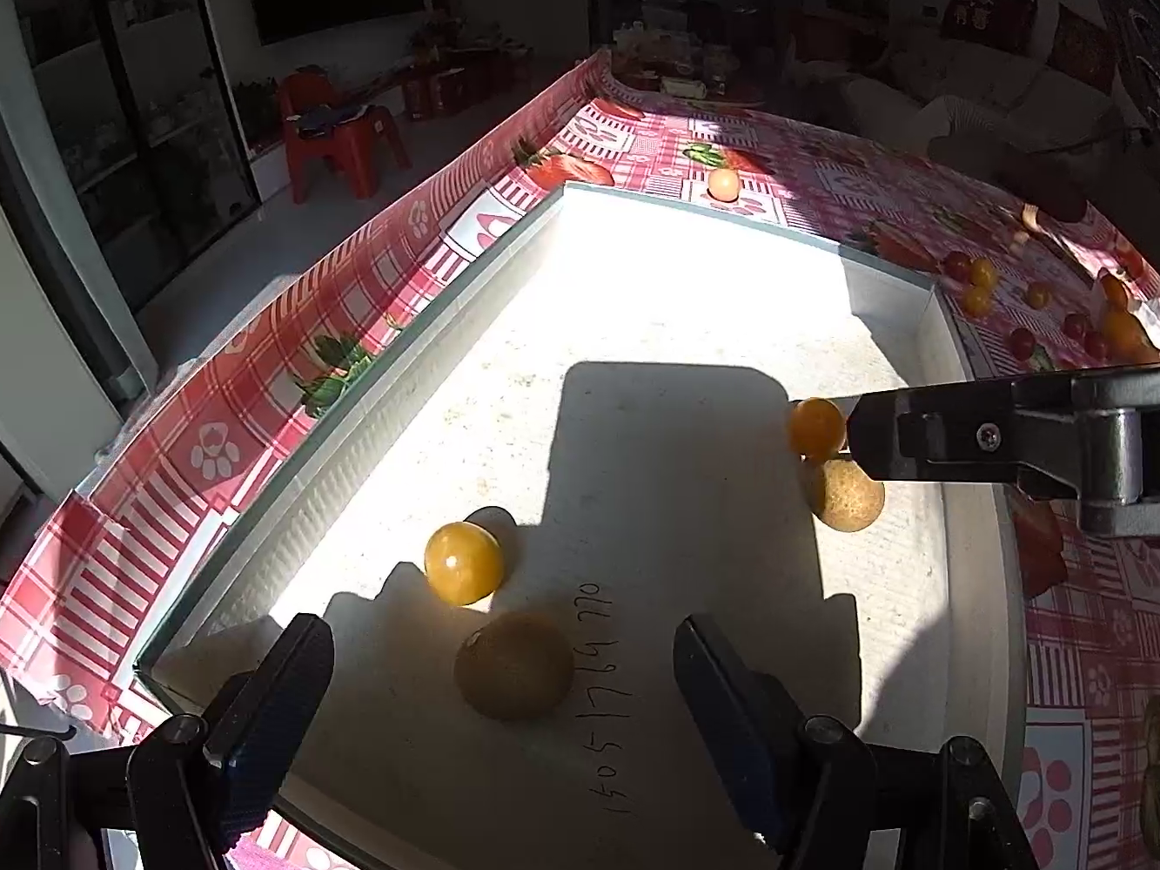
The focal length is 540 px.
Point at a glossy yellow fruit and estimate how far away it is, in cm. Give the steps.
Pixel: (465, 563)
Opposite edges: (427, 581), (501, 541)
Size in the image = √((501 − 427)² + (581 − 541)²) = 84 px
Actual size ≈ 2.2 cm
Depth = focal length × actual size ÷ size in the image = 540 × 2.2 ÷ 84 = 14.1 cm
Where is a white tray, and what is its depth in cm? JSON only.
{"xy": [358, 440], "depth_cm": 16.6}
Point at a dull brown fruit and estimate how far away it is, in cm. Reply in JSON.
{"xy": [512, 666], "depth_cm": 11.1}
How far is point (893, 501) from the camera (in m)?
0.15
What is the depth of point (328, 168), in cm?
194.0
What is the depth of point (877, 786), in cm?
5.2
